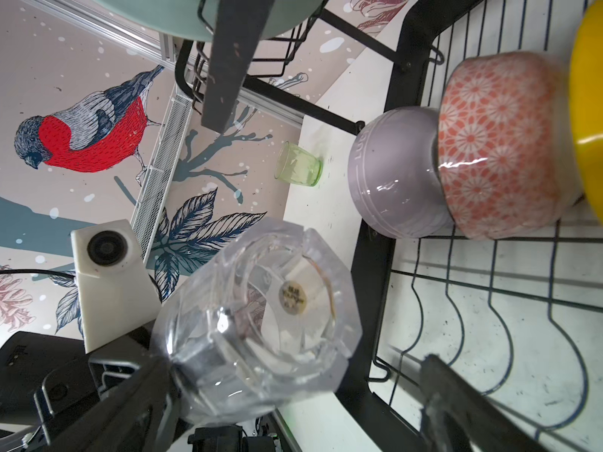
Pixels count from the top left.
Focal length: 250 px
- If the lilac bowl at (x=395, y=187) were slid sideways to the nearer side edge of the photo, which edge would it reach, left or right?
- Right
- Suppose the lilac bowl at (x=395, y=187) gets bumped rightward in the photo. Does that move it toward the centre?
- No
